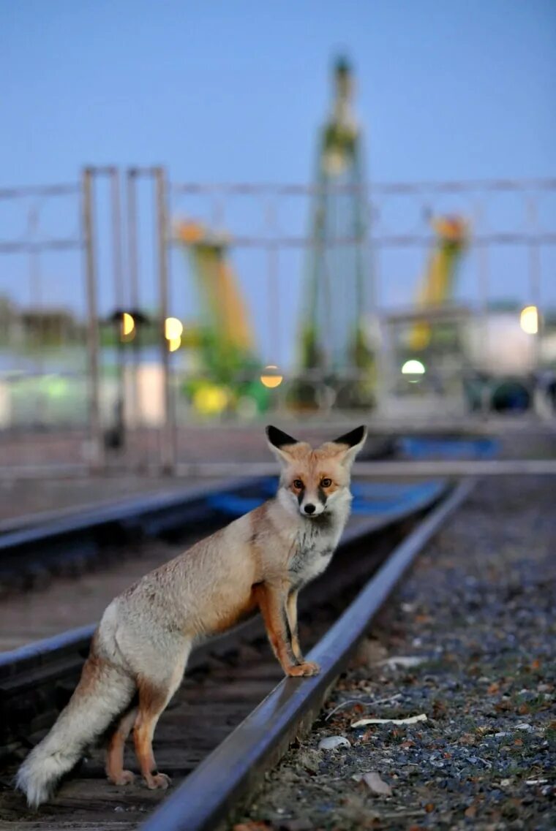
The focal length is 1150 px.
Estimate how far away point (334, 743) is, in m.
3.879
